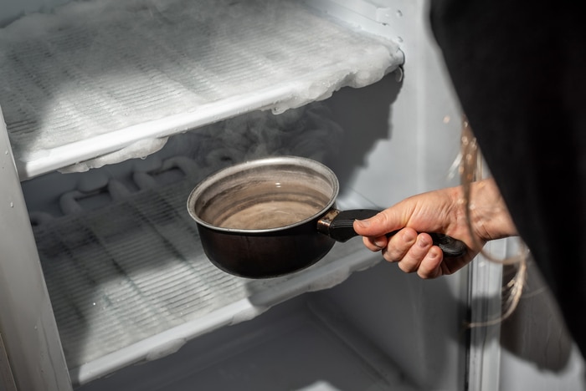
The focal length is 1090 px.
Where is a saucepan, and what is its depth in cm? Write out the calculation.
Pixel: (275, 216)
Edges: (187, 209), (464, 244)
Apparent size = sqrt((464 - 187)^2 + (244 - 209)^2) = 279 px
Real size ≈ 29.5 cm
Depth = focal length * real size / apparent size = 1090 * 29.5 / 279 = 115.3 cm
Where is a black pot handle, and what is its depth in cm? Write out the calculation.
Pixel: (346, 229)
Edges: (321, 219), (466, 247)
Apparent size = sqrt((466 - 321)^2 + (247 - 219)^2) = 148 px
Real size ≈ 14.4 cm
Depth = focal length * real size / apparent size = 1090 * 14.4 / 148 = 106.1 cm
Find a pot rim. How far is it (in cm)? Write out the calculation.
Pixel: (259, 164)
Edges: (187, 202), (337, 179)
Apparent size = sqrt((337 - 187)^2 + (202 - 179)^2) = 152 px
Real size ≈ 16.3 cm
Depth = focal length * real size / apparent size = 1090 * 16.3 / 152 = 116.9 cm
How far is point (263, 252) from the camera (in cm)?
107.7
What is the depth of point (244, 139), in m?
1.407
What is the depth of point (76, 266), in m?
1.287
